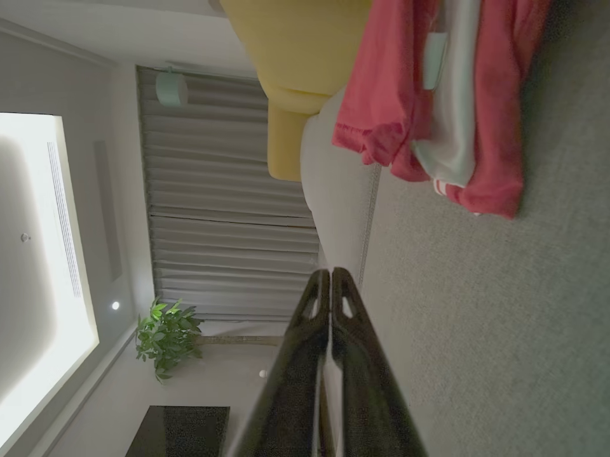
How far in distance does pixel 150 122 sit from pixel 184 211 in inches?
39.68

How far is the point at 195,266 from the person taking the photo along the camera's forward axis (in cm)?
402.4

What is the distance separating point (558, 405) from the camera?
113 millimetres

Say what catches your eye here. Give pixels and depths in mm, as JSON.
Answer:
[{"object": "garment", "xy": [449, 108], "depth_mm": 154}]

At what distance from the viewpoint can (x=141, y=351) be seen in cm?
327.3

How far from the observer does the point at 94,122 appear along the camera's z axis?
325.0 cm

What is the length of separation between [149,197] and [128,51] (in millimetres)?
1572

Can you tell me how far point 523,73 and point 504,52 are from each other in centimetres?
1.4

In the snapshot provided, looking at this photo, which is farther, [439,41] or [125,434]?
[125,434]

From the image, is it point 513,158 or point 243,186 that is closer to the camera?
point 513,158

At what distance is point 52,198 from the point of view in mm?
2866

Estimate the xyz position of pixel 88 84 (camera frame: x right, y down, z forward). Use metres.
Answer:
(-1.995, -1.332, 3.091)

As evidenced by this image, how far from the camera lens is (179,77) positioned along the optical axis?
2.99 m

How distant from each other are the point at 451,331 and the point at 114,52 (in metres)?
3.55

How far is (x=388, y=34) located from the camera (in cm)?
16.6

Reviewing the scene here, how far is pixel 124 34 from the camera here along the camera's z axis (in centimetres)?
214.6

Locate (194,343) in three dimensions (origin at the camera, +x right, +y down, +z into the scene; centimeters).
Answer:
(-122.0, 127.5, 345.0)

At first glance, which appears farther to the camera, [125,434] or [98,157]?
[98,157]
